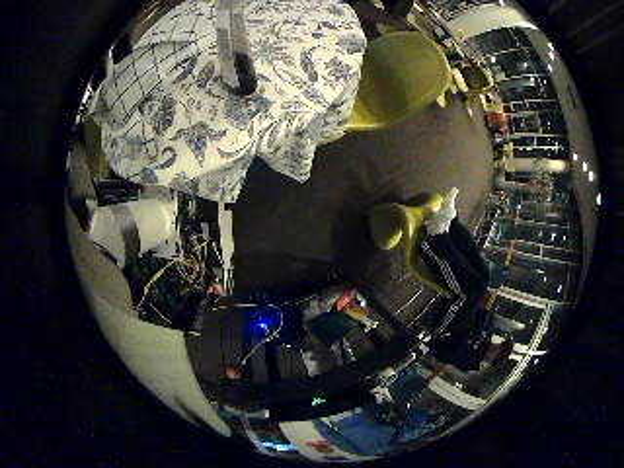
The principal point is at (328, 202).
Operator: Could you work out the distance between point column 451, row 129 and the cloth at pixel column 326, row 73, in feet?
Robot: 10.1
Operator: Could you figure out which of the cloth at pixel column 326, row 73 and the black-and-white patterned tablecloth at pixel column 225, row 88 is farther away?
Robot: cloth
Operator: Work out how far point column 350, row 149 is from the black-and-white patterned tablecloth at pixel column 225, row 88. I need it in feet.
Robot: 3.7
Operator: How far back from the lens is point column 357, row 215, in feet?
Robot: 4.3
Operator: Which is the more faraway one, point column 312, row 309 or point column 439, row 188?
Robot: point column 439, row 188
